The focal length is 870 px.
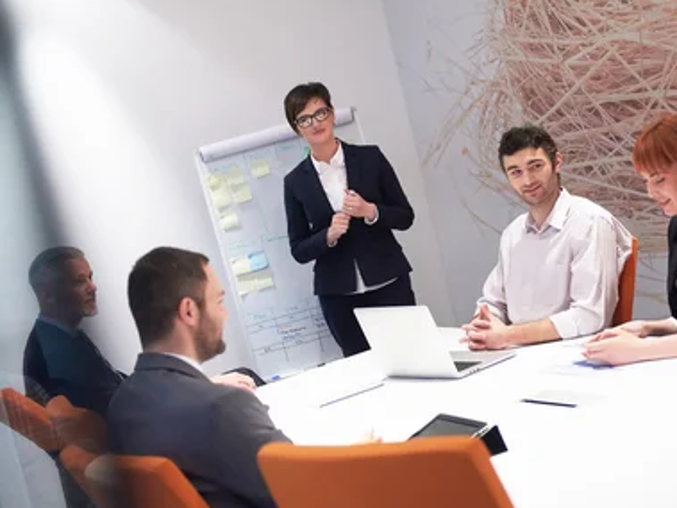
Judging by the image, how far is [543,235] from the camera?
291 centimetres

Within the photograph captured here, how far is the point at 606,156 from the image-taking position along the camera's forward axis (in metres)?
3.81

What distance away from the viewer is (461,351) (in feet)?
8.49

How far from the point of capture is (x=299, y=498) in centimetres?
107

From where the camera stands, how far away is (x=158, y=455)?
1.02 metres

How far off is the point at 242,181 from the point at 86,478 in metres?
3.66

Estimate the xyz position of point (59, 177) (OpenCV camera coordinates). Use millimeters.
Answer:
(-239, -65, 732)

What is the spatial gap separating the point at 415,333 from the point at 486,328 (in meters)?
0.41

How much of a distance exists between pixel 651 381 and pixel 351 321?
2.13 meters

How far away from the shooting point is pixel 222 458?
1.31 metres

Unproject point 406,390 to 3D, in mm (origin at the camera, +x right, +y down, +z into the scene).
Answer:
(168, 343, 2205)

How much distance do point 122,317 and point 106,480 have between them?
0.50 ft

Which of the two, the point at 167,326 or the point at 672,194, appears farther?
the point at 672,194

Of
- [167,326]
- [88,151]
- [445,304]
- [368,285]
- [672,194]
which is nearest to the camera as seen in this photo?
[88,151]

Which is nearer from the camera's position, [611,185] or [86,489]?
[86,489]

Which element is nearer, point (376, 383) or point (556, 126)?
point (376, 383)

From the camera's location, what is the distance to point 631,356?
6.75 feet

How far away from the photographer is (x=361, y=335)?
384 centimetres

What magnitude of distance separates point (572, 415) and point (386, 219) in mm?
2048

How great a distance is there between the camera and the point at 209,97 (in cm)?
457

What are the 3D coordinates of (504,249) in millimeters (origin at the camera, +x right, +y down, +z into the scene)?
(570, -15, 3070)

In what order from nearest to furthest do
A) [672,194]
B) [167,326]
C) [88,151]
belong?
[88,151], [167,326], [672,194]

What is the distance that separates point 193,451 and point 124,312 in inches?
21.6
